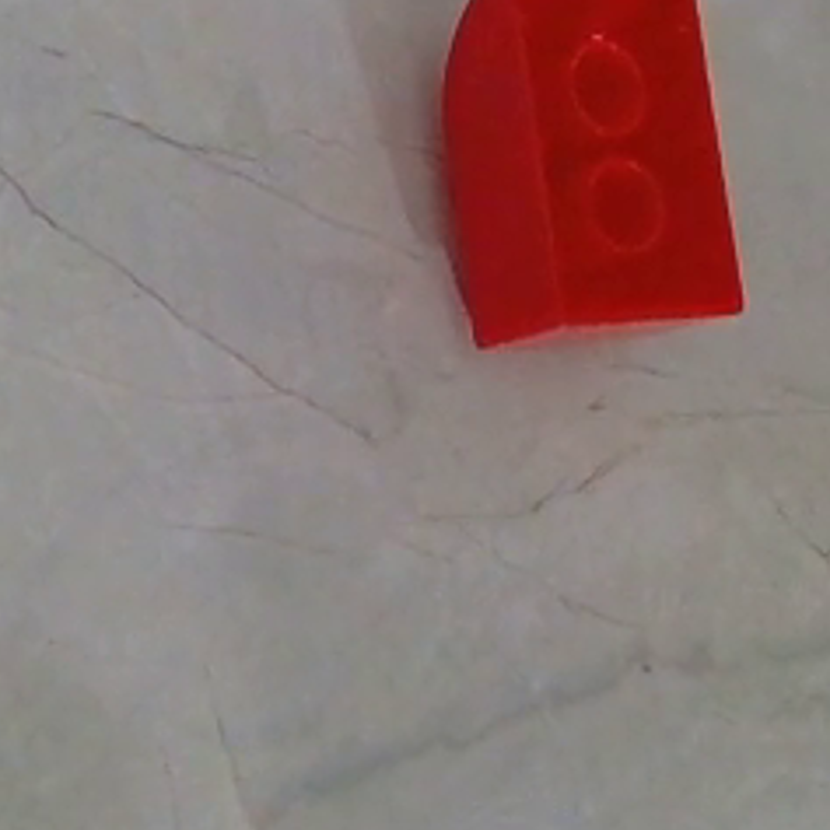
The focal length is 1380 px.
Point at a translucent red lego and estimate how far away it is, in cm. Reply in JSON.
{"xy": [576, 103], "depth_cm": 17.8}
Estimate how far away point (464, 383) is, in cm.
19.2
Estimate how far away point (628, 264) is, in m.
0.180
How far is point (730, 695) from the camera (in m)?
0.206
